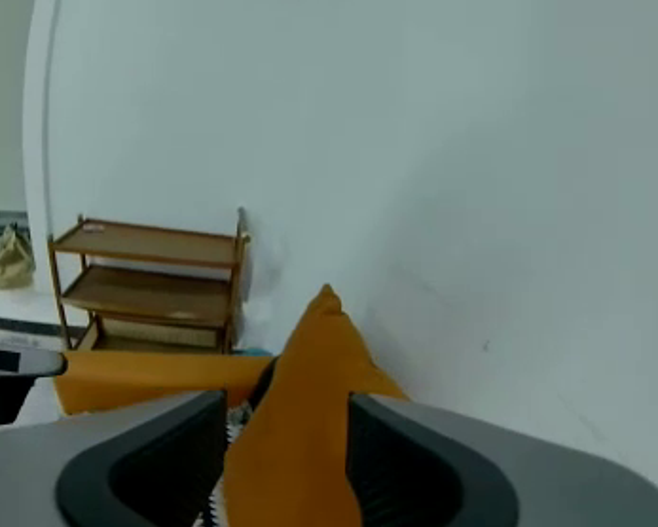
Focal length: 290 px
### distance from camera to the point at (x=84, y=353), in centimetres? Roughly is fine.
55 cm

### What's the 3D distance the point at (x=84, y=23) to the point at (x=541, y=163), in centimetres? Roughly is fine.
136 cm

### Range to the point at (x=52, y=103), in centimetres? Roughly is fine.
69 cm

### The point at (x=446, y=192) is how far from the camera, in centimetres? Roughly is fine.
40 cm

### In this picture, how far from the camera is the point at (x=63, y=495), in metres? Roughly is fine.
0.03 m

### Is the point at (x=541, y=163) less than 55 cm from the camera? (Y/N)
Y

